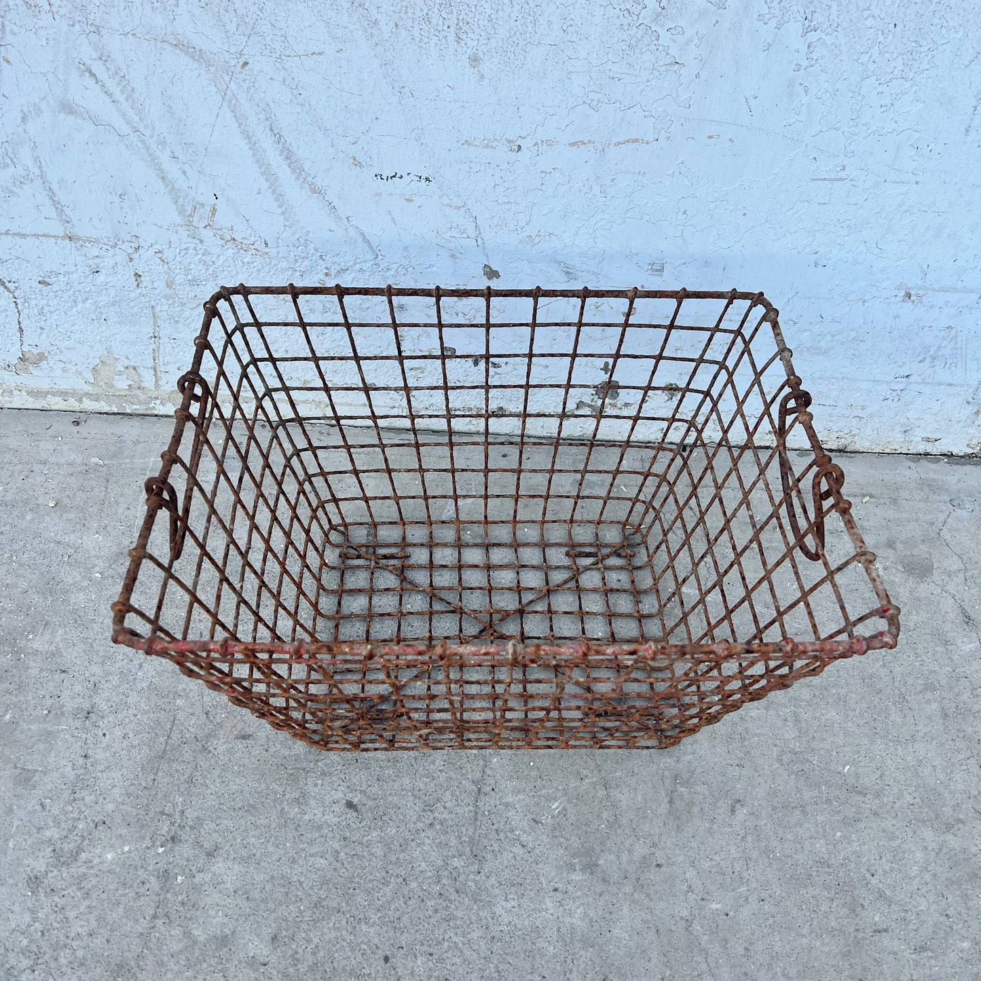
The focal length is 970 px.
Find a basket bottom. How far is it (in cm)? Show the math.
Location: (489, 584)
Edge pixels: (321, 584), (656, 584)
Span in the image = 656 - 321 = 335 px
Actual span ≈ 30.1 cm
Distance = focal length * actual span / span in the image = 970 * 30.1 / 335 = 87.2 cm
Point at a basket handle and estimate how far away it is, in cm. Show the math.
Location: (818, 483)
Edge pixels: (793, 390), (818, 559)
Span in the image = sqrt((818 - 793)^2 + (559 - 390)^2) = 171 px
Actual span ≈ 11.9 cm
Distance = focal length * actual span / span in the image = 970 * 11.9 / 171 = 67.5 cm
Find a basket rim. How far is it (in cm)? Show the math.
Location: (500, 648)
Edge pixels: (147, 512), (871, 553)
Span in the image = sqrt((871 - 147)^2 + (553 - 512)^2) = 725 px
Actual span ≈ 42.9 cm
Distance = focal length * actual span / span in the image = 970 * 42.9 / 725 = 57.4 cm
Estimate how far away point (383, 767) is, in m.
0.780
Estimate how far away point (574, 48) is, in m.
0.717
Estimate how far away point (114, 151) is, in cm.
78.2
